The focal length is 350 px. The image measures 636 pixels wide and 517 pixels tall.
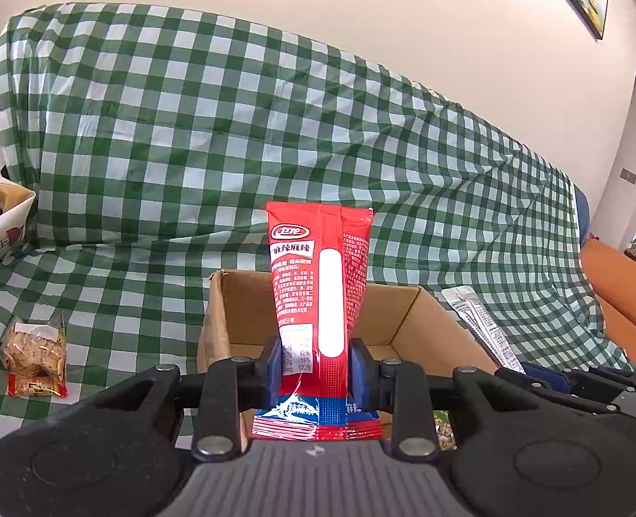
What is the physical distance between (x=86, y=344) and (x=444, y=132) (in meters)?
0.788

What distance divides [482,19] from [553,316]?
3.002ft

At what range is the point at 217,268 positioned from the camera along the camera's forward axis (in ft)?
1.856

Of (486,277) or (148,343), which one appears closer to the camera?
(148,343)

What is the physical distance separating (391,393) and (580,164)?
5.852ft

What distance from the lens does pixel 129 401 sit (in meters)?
0.076

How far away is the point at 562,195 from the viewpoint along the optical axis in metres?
1.033

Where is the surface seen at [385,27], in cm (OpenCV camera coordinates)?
(16.0, -55.0, 67.4)

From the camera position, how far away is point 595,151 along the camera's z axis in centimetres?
129.4

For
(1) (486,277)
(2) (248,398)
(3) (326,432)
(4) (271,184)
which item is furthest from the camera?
(1) (486,277)

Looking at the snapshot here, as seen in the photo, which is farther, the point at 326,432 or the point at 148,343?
the point at 148,343

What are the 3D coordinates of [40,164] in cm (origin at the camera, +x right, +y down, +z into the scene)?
(-41.4, -14.1, 37.4)

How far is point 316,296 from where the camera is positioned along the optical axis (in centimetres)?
15.8

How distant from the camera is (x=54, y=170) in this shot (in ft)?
1.259

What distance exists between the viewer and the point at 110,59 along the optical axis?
39.7 centimetres

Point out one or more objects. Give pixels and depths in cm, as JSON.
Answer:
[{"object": "red snack packet", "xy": [323, 305], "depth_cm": 15.5}]

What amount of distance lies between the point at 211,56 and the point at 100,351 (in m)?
0.471

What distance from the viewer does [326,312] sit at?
0.153m
